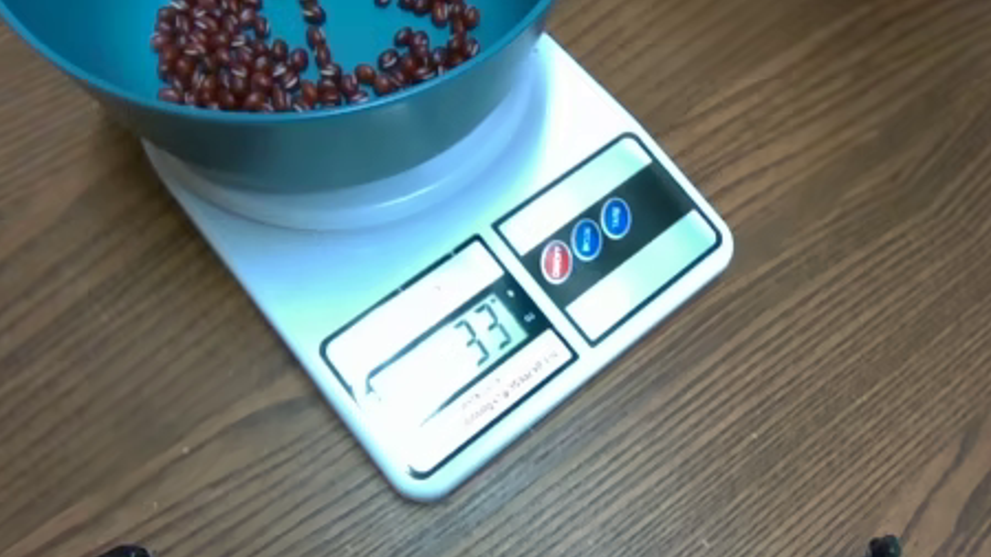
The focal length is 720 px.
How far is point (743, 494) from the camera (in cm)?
24.5
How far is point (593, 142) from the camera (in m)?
0.266
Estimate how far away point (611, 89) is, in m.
0.303
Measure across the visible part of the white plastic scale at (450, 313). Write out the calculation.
Physical size ≈ 14.9 cm
Edges: (280, 333), (602, 90)
Size in the image = √((602 - 280)² + (333 - 90)²) = 403 px
